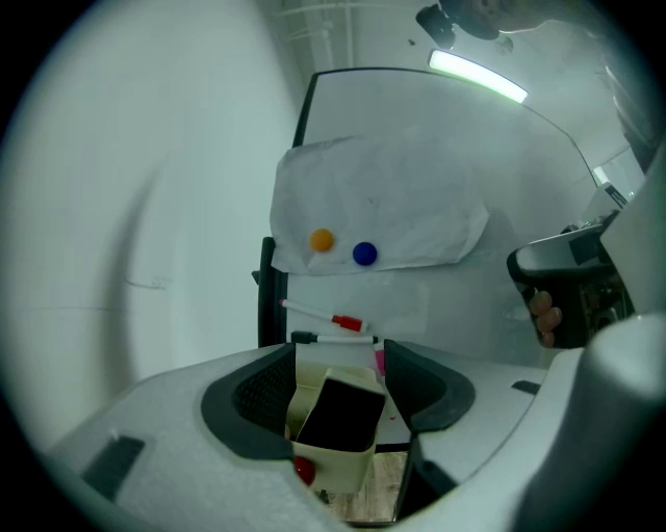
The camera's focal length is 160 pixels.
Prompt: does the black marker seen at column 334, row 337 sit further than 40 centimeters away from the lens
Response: No

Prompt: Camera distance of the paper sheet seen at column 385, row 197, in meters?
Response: 0.192 meters

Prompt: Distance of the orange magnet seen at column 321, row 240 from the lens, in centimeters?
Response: 19.7 centimeters

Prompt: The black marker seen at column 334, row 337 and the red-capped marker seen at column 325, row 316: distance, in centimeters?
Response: 2.8 centimeters

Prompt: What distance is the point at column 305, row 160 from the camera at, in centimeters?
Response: 21.3 centimeters

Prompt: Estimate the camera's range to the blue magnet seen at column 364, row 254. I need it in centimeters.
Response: 18.6 centimeters

